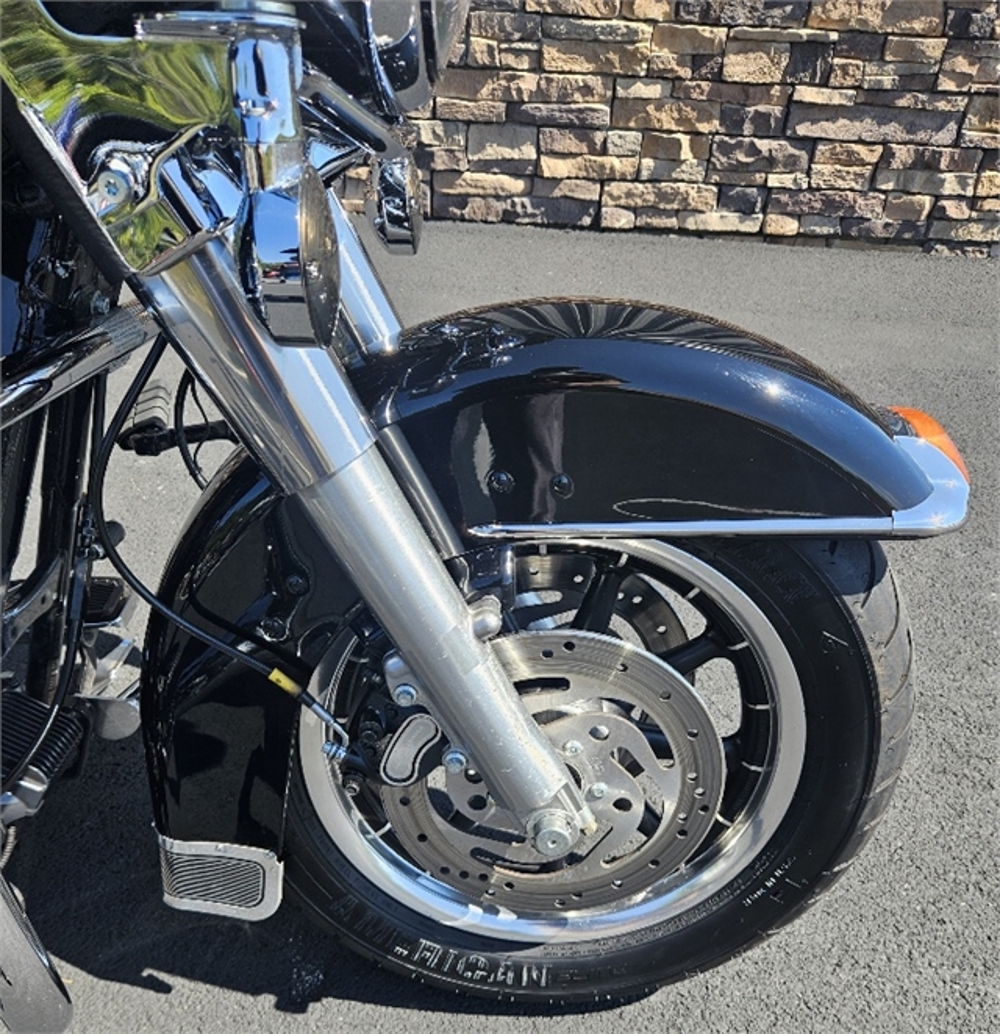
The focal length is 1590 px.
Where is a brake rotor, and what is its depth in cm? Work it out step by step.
Location: (610, 764)
Edges: (435, 877), (697, 698)
Size in the image = sqrt((697 - 435)**2 + (877 - 698)**2) = 317 px
Actual size ~ 28.1 cm
Distance from the camera = focal length * actual size / size in the image = 1590 * 28.1 / 317 = 140.9 cm
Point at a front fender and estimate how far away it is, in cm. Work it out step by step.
Location: (505, 477)
Edges: (149, 670), (817, 370)
Size in the image = sqrt((817 - 149)**2 + (670 - 370)**2) = 732 px
Actual size ~ 58.9 cm
Distance from the camera = focal length * actual size / size in the image = 1590 * 58.9 / 732 = 127.9 cm
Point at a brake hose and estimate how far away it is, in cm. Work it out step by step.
Location: (141, 588)
Edges: (107, 431), (341, 744)
Size in the image = sqrt((341 - 107)**2 + (744 - 431)**2) = 391 px
Actual size ~ 33.0 cm
Distance from the camera = focal length * actual size / size in the image = 1590 * 33.0 / 391 = 134.2 cm
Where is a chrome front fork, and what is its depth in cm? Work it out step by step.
Location: (367, 525)
Edges: (194, 253), (569, 848)
Size in the image = sqrt((569 - 194)**2 + (848 - 253)**2) = 703 px
Actual size ~ 51.6 cm
Distance from the camera = focal length * actual size / size in the image = 1590 * 51.6 / 703 = 116.7 cm
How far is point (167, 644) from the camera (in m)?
1.36
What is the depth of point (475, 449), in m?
1.26
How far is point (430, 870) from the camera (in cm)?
146.4
